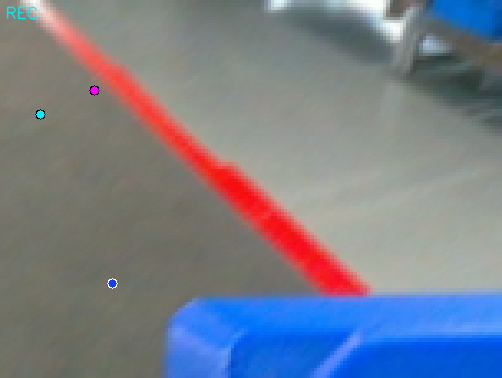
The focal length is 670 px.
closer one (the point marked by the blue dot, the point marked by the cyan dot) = point marked by the blue dot
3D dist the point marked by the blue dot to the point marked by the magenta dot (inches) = 15
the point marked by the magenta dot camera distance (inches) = 32
